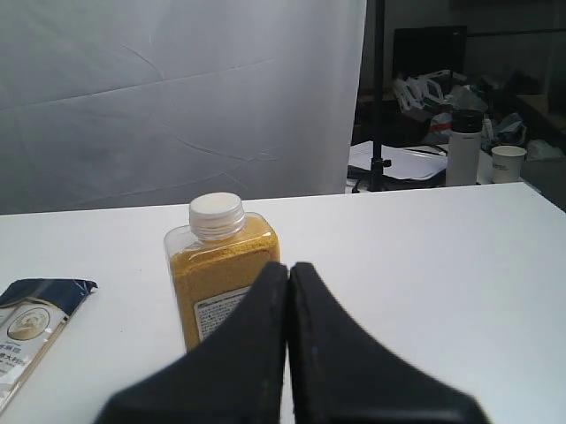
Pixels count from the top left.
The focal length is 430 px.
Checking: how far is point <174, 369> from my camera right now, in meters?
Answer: The camera is separated from point <174, 369> by 0.065 m.
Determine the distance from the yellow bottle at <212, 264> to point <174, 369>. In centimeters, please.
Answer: A straight line from the yellow bottle at <212, 264> to point <174, 369> would be 25.7 cm long.
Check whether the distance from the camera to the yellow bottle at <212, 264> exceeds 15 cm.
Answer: yes
